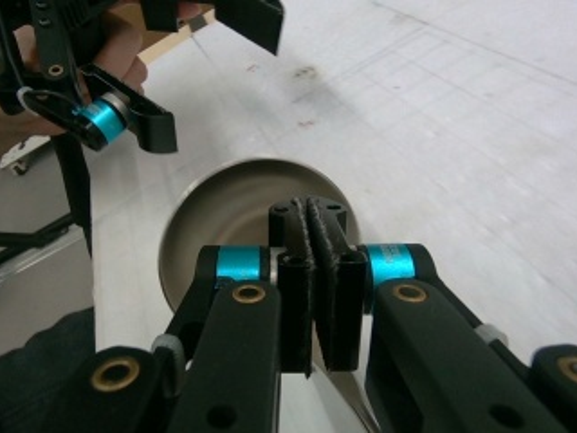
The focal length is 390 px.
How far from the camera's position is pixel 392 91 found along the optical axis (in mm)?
221

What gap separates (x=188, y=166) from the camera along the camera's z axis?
0.24 meters

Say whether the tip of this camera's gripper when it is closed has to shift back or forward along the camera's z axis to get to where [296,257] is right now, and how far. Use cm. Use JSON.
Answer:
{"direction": "back", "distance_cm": 3.4}

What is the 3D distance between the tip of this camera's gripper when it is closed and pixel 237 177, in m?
0.03

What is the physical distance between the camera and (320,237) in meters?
0.09

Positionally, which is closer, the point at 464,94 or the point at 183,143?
the point at 464,94

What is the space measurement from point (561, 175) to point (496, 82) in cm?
6.7

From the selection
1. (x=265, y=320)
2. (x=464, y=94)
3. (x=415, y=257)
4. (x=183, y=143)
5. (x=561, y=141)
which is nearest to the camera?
(x=265, y=320)

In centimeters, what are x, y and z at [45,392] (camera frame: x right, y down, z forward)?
(-15.4, 11.2, 23.8)

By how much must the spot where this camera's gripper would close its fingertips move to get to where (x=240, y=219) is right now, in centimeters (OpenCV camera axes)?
(-1.7, -0.5, 1.5)

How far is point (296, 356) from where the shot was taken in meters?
0.08

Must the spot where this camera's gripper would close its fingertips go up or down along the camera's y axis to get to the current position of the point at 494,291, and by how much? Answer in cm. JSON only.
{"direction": "down", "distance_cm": 1.9}

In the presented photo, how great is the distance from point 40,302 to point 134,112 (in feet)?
4.49

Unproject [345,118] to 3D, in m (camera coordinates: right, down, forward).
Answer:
(0.031, -0.055, 0.220)

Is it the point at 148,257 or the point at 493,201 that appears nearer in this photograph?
the point at 493,201

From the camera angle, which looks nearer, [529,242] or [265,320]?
[265,320]

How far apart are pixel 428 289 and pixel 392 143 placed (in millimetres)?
138

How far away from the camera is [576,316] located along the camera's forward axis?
0.12m

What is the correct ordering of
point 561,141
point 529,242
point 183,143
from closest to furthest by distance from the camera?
point 529,242
point 561,141
point 183,143

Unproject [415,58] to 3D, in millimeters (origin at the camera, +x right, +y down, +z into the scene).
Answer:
(74, -92, 233)

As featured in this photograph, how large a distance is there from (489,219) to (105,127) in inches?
5.79

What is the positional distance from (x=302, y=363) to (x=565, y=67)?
0.19m

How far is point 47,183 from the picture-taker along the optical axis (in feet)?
5.74

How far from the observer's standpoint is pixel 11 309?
1.26 m

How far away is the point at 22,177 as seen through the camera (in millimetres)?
1882

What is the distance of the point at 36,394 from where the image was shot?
23.8 centimetres

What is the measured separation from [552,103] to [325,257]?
0.16 metres
